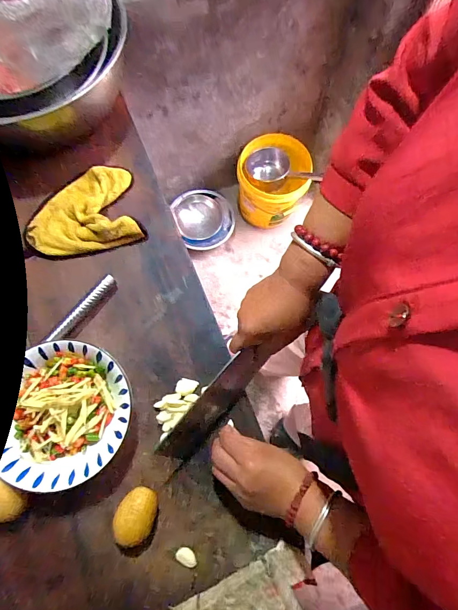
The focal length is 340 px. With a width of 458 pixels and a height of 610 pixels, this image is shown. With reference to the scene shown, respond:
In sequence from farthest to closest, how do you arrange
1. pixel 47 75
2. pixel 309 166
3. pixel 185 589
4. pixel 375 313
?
pixel 309 166 > pixel 47 75 > pixel 185 589 > pixel 375 313

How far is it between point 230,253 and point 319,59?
27.16 inches

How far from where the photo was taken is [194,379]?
49.4 centimetres

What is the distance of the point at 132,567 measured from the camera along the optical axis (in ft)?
1.40

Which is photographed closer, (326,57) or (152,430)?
(152,430)

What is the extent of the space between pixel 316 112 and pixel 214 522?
1288 mm

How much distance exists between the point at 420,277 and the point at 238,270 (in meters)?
1.22

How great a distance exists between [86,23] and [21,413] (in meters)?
0.53

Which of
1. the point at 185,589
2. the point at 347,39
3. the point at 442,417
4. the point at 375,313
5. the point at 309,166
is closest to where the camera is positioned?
the point at 442,417

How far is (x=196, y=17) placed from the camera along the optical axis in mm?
782

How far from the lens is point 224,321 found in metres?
1.30

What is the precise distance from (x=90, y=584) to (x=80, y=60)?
0.72m

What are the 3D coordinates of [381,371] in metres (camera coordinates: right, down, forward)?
(0.081, 0.035, 0.178)

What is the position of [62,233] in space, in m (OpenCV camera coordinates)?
(-0.256, -0.110, 0.518)

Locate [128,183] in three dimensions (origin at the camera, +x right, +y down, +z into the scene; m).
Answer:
(-0.167, -0.203, 0.562)

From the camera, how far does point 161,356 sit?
0.50m

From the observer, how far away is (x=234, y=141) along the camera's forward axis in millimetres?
1213

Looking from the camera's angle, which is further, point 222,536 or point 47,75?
point 47,75

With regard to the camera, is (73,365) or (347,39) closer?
(73,365)

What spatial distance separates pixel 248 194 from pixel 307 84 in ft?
1.29

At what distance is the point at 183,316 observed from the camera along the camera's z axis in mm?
520

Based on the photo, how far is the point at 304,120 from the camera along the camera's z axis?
1.24 metres

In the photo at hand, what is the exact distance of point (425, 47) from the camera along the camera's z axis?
0.840 feet
